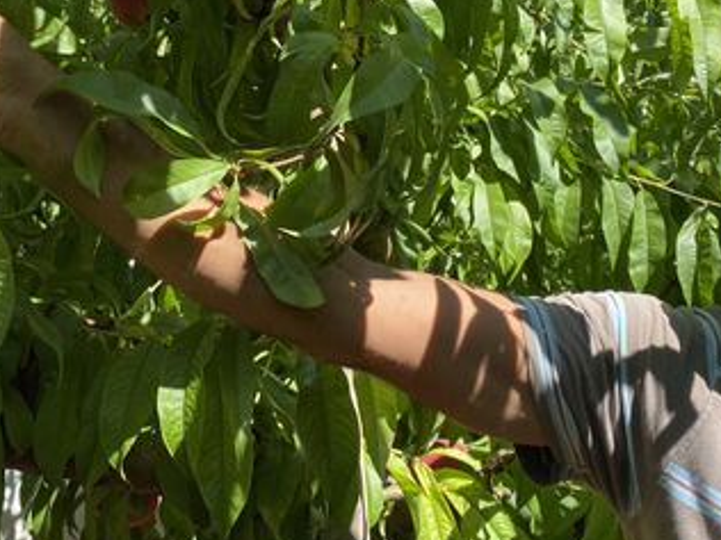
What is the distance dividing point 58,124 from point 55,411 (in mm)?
408

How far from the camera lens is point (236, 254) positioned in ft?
4.86

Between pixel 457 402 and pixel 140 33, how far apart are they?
52 cm

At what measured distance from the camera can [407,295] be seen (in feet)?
5.16

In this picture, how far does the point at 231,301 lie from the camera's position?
4.89 feet

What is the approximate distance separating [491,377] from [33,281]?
54cm

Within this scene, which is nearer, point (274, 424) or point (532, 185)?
point (274, 424)

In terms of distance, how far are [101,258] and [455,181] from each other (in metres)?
0.46

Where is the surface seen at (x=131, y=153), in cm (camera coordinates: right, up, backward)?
(-19, 10, -145)

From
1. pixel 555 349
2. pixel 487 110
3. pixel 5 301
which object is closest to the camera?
pixel 5 301

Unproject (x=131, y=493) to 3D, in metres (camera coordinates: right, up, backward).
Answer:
(-0.27, -0.26, -2.04)

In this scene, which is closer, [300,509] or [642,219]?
[300,509]

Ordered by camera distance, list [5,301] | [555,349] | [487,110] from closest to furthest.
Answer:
[5,301]
[555,349]
[487,110]

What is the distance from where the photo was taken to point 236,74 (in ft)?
4.89

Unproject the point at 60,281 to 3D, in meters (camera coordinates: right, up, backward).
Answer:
(-0.32, -0.01, -1.86)

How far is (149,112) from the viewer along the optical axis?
132 centimetres

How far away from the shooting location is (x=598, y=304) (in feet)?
5.50

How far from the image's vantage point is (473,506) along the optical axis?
88.9 inches

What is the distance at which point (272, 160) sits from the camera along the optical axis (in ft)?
4.81

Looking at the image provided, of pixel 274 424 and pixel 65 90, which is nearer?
pixel 65 90

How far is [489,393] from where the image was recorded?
5.37ft

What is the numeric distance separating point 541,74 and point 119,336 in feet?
2.85

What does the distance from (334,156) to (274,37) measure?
0.79ft
